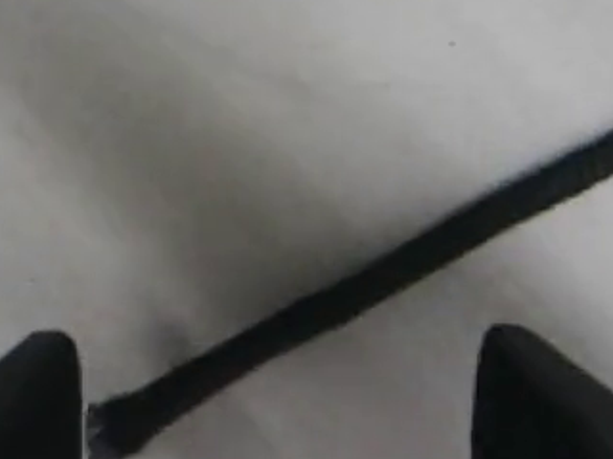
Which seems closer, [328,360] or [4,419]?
[4,419]

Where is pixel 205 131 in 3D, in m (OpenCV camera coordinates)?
(-0.019, -0.018, 0.174)

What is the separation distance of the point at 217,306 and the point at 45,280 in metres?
0.034

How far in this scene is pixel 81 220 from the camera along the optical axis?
0.580 feet

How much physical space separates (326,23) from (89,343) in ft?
0.245

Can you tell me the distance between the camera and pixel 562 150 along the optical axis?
16.9 cm

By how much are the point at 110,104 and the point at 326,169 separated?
0.042 meters

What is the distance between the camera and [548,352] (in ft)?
0.369

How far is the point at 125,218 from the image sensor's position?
176 millimetres

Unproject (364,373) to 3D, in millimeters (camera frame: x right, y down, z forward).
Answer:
(10, 26, 174)

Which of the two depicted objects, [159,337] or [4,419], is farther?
[159,337]

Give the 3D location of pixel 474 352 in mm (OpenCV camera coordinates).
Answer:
(30, 22, 172)

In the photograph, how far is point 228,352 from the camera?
175 millimetres

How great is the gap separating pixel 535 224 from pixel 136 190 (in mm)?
73

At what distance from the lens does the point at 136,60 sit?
0.173 m

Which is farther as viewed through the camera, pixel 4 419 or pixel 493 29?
pixel 493 29

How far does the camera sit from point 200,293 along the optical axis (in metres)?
0.176

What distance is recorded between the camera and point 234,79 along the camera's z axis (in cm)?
17.3

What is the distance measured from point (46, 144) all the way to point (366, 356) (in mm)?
72

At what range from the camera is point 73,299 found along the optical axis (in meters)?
0.178

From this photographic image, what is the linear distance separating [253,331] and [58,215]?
43 millimetres
